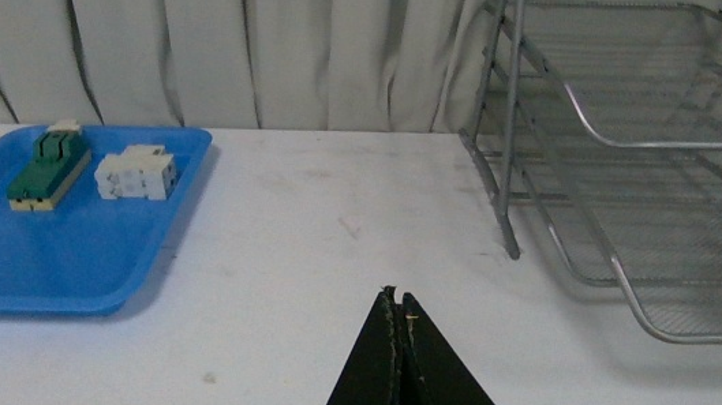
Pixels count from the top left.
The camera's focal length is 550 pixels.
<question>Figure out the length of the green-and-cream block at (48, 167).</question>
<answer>12.2 cm</answer>
